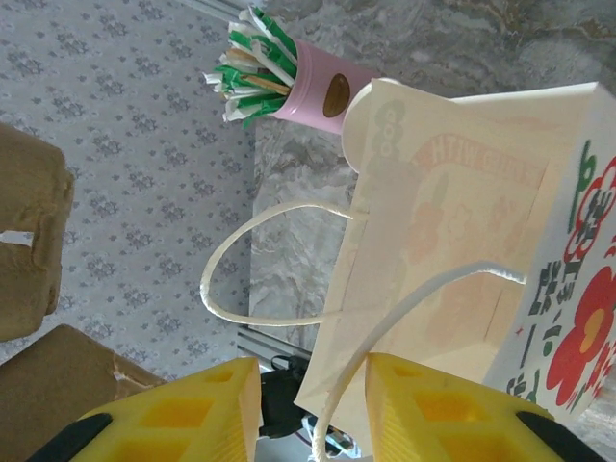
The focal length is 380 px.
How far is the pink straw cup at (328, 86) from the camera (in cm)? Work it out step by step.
Physical size ≈ 9.9 cm
Opposite edges: (316, 128), (337, 57)
Size in pixels = √((337 − 316)² + (128 − 57)²) = 74 px
Distance = focal length × physical size ÷ size in pixels = 380 × 9.9 ÷ 74 = 50.8 cm
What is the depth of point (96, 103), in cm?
69.5
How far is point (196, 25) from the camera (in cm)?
81.8
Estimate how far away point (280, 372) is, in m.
0.56
